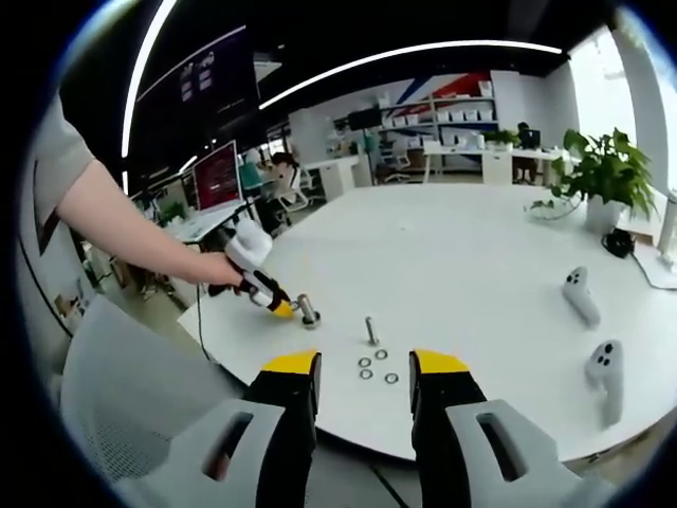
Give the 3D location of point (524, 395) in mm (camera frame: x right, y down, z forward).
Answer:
(218, 183, 183)

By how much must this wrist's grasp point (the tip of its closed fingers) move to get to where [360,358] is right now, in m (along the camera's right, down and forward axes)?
(-0.005, 0.104, 0.188)

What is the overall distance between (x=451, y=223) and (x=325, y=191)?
10.973 ft

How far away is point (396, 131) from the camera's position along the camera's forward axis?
4922mm

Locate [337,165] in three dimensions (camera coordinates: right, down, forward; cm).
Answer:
(-29.4, -143.8, 345.5)

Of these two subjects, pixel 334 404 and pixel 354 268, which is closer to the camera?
pixel 334 404

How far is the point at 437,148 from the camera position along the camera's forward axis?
2568 mm

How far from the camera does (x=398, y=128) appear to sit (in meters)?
4.857

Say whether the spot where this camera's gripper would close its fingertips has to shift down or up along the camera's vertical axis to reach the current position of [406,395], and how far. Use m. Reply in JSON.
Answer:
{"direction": "down", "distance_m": 0.128}

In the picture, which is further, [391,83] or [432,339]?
[391,83]

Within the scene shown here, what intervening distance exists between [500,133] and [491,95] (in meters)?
2.133

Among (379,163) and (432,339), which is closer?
(432,339)

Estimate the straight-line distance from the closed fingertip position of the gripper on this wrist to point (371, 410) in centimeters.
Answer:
18.0

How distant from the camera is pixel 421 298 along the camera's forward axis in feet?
1.321

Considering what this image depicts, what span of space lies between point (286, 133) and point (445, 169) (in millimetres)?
4627

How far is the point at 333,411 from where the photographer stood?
241 millimetres

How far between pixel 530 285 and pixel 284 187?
279.8cm

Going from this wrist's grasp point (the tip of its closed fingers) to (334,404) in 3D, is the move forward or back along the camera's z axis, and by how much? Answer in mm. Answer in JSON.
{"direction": "forward", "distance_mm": 123}

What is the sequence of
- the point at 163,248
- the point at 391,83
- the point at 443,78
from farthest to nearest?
the point at 391,83 > the point at 443,78 > the point at 163,248

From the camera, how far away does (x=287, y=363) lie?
9.1 cm

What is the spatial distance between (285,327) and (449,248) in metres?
0.428

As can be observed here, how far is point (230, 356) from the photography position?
0.353m

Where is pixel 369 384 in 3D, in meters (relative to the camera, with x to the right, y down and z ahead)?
(0.019, 0.181, 0.271)

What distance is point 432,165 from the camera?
4764 millimetres

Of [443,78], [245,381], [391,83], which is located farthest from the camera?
[391,83]

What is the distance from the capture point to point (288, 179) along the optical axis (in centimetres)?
261.2

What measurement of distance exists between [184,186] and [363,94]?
4.729 m
